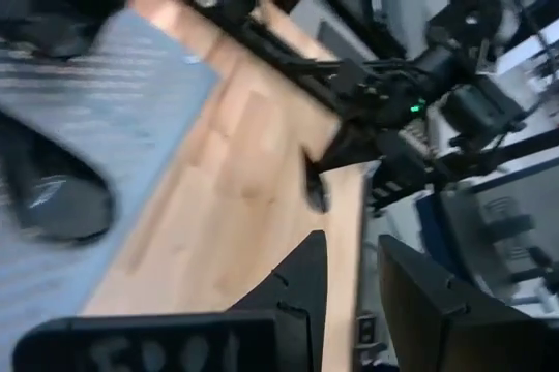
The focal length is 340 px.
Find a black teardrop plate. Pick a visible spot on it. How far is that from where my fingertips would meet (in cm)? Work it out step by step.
Where the fingertips would meet: pixel (357, 247), depth ≈ 11.0 cm
Black teardrop plate: pixel (61, 197), depth ≈ 20.5 cm
Forward = object depth - fingertip depth = 20.5 - 11.0 = 9.5 cm
Right of the fingertips ≈ -17.4 cm
Down from the fingertips ≈ -1.4 cm
Distance = √(forward² + right² + down²) = √(9.5² + (-17.4)² + (-1.4)²) = 19.9 cm
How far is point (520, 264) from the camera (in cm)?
155.6
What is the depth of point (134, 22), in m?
0.30
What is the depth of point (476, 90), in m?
0.36
